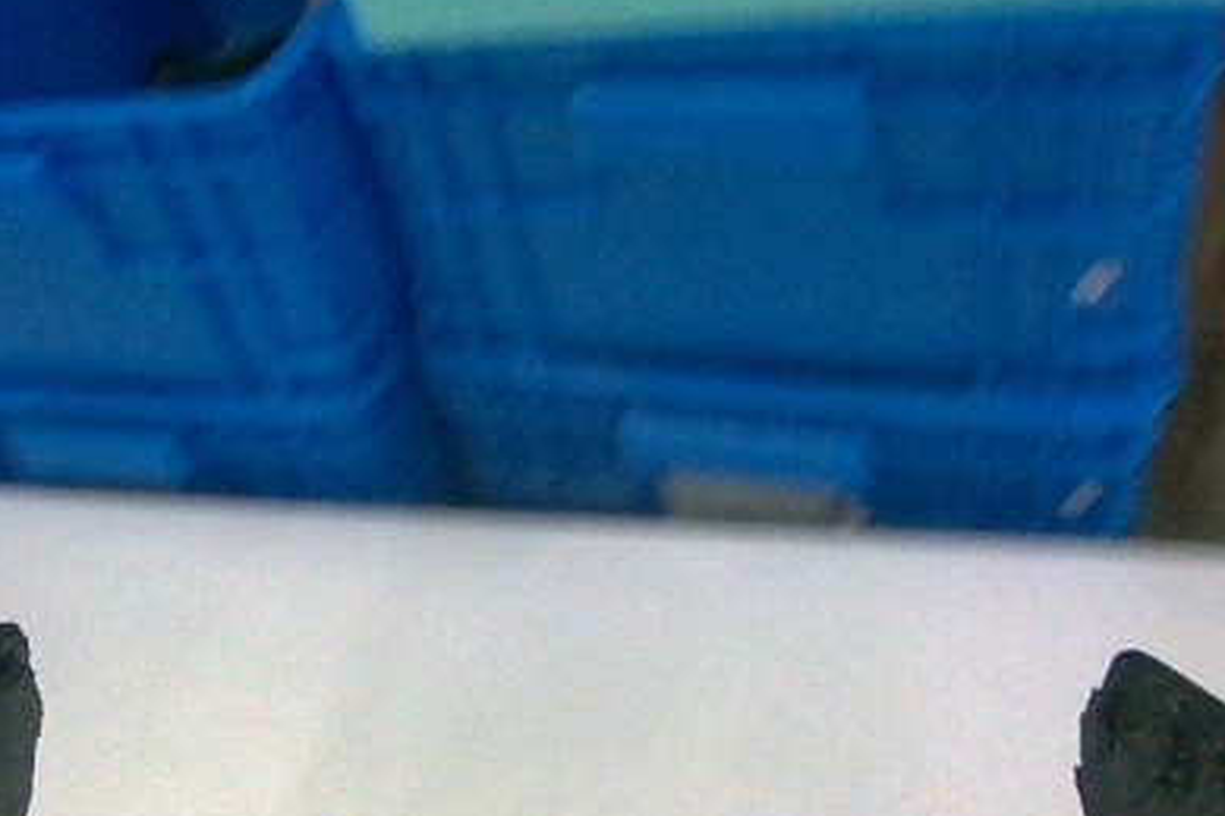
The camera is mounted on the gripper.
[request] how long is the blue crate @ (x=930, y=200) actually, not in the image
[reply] 29.8 cm
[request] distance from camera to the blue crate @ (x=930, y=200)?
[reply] 45.6 cm
